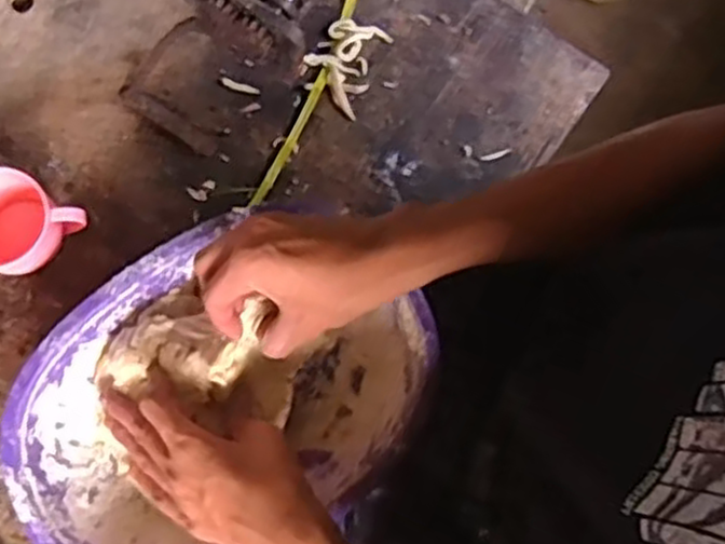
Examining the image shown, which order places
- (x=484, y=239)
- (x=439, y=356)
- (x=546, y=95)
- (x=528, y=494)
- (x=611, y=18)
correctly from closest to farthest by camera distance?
(x=528, y=494) → (x=484, y=239) → (x=439, y=356) → (x=546, y=95) → (x=611, y=18)

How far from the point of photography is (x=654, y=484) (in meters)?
0.321

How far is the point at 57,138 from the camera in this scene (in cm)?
66.6

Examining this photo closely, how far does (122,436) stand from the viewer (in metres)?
0.577

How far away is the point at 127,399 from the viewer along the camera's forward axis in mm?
583

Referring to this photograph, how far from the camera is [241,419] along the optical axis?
586 millimetres

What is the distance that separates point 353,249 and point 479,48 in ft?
1.024

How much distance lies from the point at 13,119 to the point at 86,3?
0.120 metres

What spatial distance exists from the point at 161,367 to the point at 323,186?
0.205 metres

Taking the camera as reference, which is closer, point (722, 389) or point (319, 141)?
point (722, 389)

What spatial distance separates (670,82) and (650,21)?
13.5 cm

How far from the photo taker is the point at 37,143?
66.3 centimetres

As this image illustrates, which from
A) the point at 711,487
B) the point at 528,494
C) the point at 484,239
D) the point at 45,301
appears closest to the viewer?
the point at 711,487

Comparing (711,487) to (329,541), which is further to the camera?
(329,541)

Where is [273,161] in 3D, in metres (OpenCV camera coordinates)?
(-0.074, -0.092, 0.678)

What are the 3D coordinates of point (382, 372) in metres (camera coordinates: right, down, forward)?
(0.014, 0.074, 0.613)

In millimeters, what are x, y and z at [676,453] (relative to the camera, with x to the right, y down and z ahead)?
(119, 69, 323)

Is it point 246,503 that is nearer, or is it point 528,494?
point 528,494

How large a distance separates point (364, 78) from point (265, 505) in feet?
1.208

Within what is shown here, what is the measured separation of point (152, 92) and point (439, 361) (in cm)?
33.6

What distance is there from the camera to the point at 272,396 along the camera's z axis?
2.001ft

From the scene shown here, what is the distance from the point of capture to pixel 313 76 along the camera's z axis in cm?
69.5

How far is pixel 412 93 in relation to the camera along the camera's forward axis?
2.305 ft
